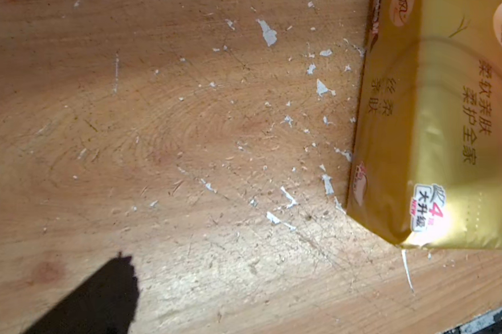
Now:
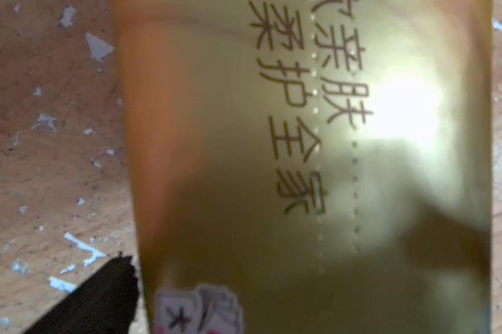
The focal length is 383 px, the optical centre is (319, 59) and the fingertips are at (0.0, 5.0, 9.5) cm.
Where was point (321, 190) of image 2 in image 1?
[475, 156]
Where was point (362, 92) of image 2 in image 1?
[489, 124]
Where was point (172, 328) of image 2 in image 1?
[420, 199]
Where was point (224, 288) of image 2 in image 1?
[441, 186]
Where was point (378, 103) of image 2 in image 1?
[493, 129]
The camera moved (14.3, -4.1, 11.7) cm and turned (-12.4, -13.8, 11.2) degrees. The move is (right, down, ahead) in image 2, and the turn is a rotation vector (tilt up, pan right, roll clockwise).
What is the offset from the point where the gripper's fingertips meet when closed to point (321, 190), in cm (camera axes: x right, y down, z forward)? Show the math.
Match in image 1: (475, 156)
Lens distortion: small
Corrected for the turn = (475, 156) rotated by (12.4, 13.8, -11.2) degrees = (601, 34)
Disparity in x = 601 - 321 = 280 px
Pixels from centre = 601 - 319 = 282 px
Depth = (focal length * move right - pixels from centre * move ahead) / disparity = (383 * 14.3 - 282 * 11.7) / 280 = (5476.9 - 3299.4) / 280 = 2177.5 / 280 = 7.8 cm
Right of the camera: about 0.0 cm
Down from the camera: about 2.5 cm
Offset = (right, down, depth) - fingertips = (0.0, 2.5, 7.8) - (0.0, 5.0, 9.5) = (0.0, -2.5, -1.7) cm
If I closed now, would that point be between the fingertips? no
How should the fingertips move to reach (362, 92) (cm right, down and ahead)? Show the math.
Match in image 1: (489, 124)
Lens distortion: small
Corrected for the turn = (489, 124) rotated by (12.4, 13.8, -11.2) degrees = (617, -5)
Disparity in x = 617 - 362 = 255 px
Pixels from centre = 617 - 319 = 298 px
Depth = (focal length * move right - pixels from centre * move ahead) / disparity = (383 * 14.3 - 298 * 11.7) / 255 = (5476.9 - 3486.6) / 255 = 1990.3 / 255 = 7.8 cm
Right of the camera = (x - centre x) * depth / focal length = (362 - 319) * 7.8 / 383 = 0.9 cm
Down from the camera = (y - centre y) * depth / focal length = (92 - 59) * 7.8 / 383 = 0.7 cm
Offset = (right, down, depth) - fingertips = (0.9, 0.7, 7.8) - (0.0, 5.0, 9.5) = (0.9, -4.3, -1.7) cm
If I closed now, would that point be between the fingertips? no
